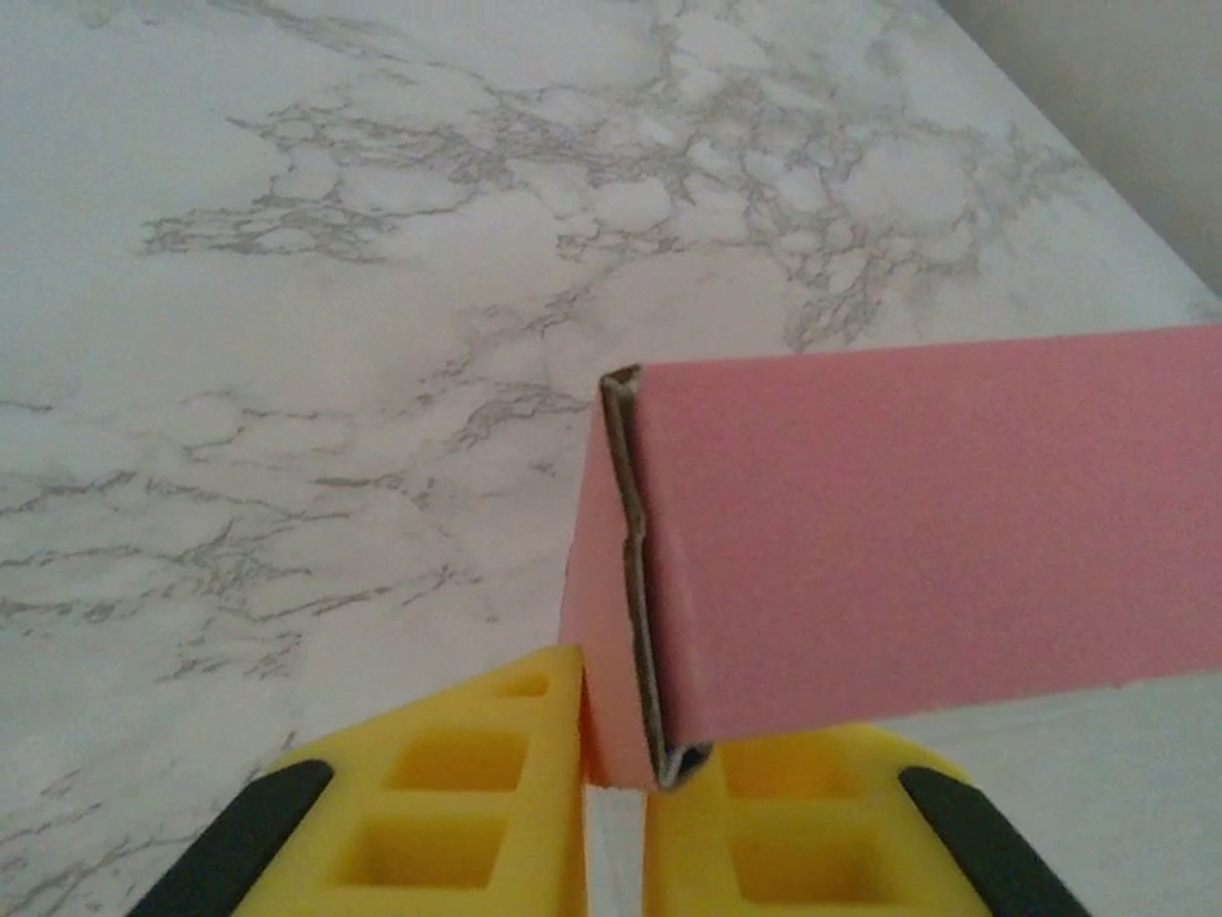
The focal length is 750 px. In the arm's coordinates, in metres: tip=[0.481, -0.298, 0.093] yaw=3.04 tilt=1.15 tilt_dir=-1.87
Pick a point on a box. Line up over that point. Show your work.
Box: pixel (825, 539)
Where the gripper would land: (616, 688)
Gap right in the image ≈ -0.005 m, ignoring height (the point only appears right of the landing spot because of the viewpoint)
Gap up in the image ≈ -0.002 m
Image right, in the arm's axes = (cos(yaw), sin(yaw)) = (cos(3.04), sin(3.04)) = (-0.995, 0.101)
Image up, in the arm's axes = (-sin(yaw), cos(yaw)) = (-0.101, -0.995)
Move = gap right * image right + gap up * image up = -0.005 * (-0.995, 0.101) + (-0.002) * (-0.101, -0.995) = (0.005, 0.001) m
Goal = tip + move = (0.481, -0.298) + (0.005, 0.001) = (0.486, -0.297) m
Length of the move = sqrt(0.005^2 + 0.001^2) = 0.005 m
Lined up before moving (within 0.02 m)? 0.005 < 0.02, so yes
